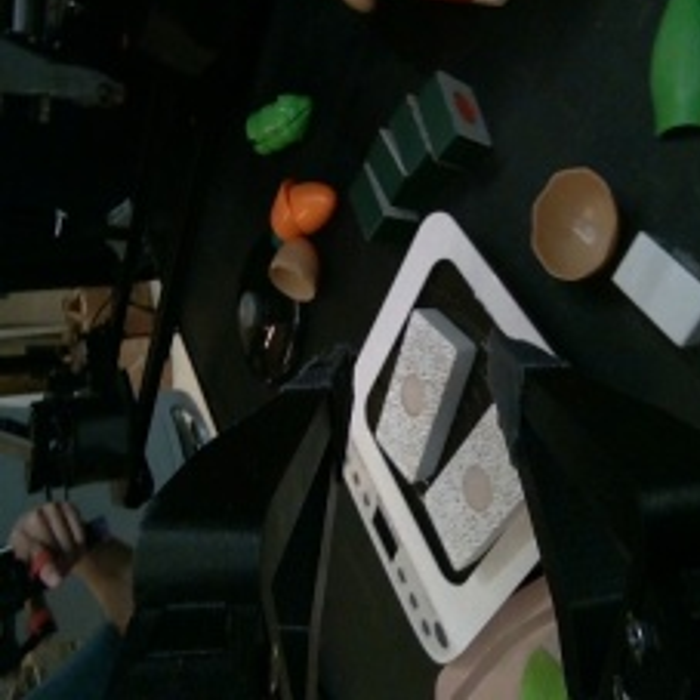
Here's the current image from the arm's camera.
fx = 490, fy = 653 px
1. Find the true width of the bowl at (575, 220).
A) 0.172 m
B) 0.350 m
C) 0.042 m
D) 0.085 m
C)
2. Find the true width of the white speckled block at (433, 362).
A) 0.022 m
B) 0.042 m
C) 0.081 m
B)
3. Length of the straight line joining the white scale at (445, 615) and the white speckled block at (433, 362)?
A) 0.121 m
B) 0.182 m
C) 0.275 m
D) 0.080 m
A)
